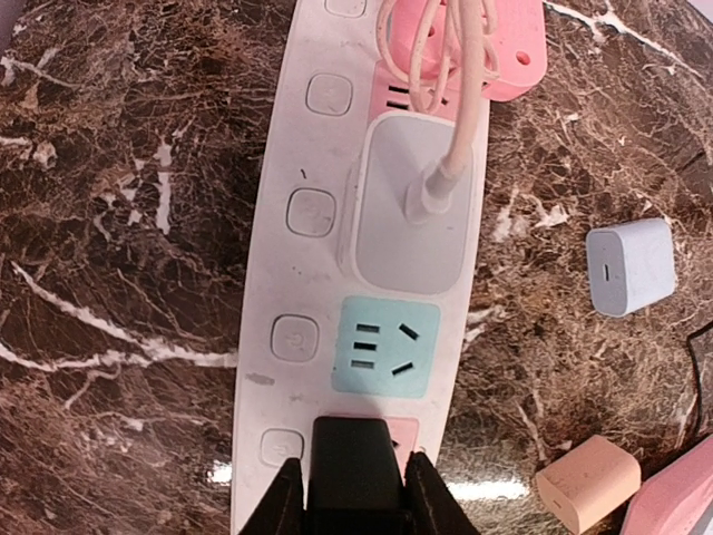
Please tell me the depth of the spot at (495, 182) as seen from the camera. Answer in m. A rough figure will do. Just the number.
0.16
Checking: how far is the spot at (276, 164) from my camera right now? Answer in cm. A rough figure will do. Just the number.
12
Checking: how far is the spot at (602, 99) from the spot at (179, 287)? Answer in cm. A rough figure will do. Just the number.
23
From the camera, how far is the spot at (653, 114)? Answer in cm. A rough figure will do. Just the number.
17
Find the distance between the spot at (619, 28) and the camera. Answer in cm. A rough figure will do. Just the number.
17
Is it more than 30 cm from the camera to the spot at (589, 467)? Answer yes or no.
no
